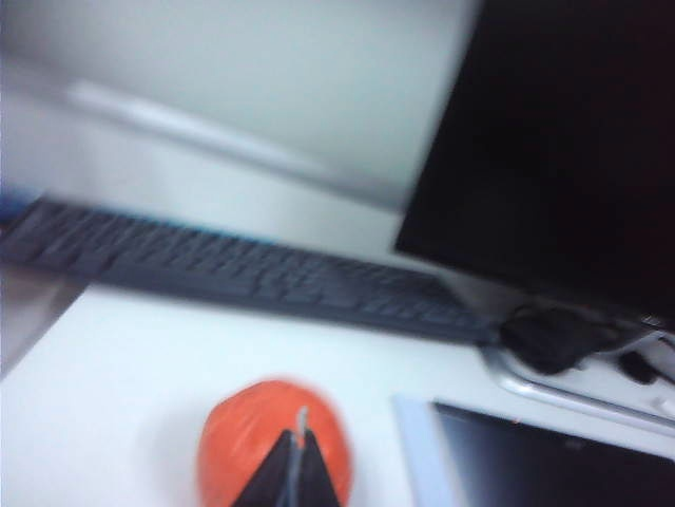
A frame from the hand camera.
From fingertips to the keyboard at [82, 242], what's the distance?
Estimated at 14.5 in.
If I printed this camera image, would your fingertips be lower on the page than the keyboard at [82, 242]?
Yes.
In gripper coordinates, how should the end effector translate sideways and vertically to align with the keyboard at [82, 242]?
Move 8.3 in to the left and 4.1 in down.
